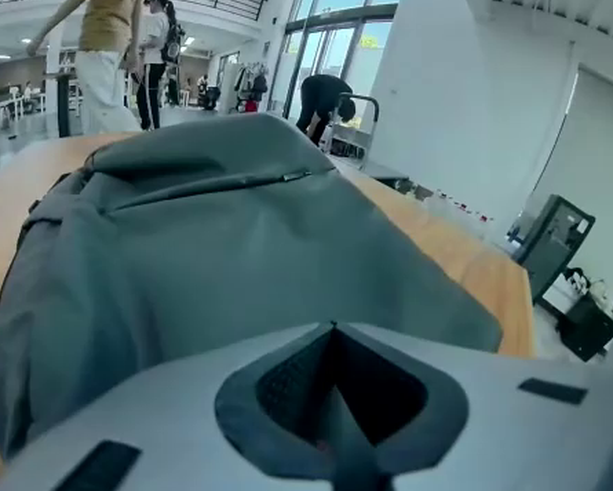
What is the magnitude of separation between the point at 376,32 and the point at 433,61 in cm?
139.7

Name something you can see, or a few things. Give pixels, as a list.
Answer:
- grey fabric [211,250]

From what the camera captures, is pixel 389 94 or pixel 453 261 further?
pixel 389 94

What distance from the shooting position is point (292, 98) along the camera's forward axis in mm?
4137

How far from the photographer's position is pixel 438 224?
0.462 metres

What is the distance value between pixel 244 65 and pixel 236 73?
1.193 ft

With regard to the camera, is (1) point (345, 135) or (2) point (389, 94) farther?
(2) point (389, 94)

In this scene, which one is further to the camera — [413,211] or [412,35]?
[412,35]

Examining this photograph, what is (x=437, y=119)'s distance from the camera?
190.0 cm

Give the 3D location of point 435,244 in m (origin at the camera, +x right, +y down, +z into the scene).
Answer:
(0.270, 0.004, 0.386)

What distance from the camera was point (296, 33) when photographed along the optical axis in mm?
3449

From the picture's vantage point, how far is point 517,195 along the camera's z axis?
1483mm

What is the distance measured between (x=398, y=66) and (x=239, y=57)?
549.6 cm

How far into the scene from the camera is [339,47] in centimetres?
282.0

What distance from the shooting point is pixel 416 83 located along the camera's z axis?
6.278ft

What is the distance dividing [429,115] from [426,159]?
1.848 feet

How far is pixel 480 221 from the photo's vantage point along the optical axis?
1.728 metres

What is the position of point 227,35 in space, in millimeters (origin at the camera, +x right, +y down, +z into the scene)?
(-2375, -5615, 3888)
